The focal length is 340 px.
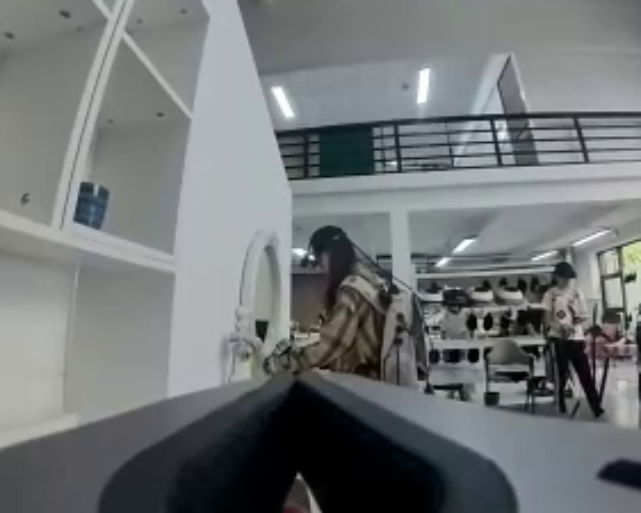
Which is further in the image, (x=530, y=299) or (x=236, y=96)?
(x=530, y=299)

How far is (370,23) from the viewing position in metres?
4.48

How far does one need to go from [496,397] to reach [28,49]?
16.250ft

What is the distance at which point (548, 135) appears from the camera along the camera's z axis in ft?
13.64

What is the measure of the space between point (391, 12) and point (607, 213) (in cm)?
456.2

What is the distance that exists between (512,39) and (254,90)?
4883 mm

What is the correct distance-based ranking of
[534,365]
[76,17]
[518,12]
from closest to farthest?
1. [76,17]
2. [534,365]
3. [518,12]

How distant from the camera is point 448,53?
447.0 cm

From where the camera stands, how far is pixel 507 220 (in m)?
4.67

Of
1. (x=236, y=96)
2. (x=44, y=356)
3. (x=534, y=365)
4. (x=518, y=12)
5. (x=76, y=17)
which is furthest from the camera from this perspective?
(x=518, y=12)

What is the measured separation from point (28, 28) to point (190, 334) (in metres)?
0.94

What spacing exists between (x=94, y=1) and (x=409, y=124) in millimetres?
4603

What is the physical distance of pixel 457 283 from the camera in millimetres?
4734

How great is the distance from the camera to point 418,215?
431.1 cm

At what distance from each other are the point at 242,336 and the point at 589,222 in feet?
19.52

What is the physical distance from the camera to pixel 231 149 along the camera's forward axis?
140.9cm

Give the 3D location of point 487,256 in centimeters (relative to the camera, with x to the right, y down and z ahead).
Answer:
(301.2, 6.3, 604.6)

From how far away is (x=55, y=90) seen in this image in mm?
341

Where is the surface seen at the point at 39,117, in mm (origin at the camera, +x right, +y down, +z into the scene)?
(-364, -169, 337)

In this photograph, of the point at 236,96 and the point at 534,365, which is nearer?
the point at 236,96

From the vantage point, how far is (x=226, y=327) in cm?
139.8

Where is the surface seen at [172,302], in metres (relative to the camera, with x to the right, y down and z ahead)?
(-0.268, 0.090, 0.600)
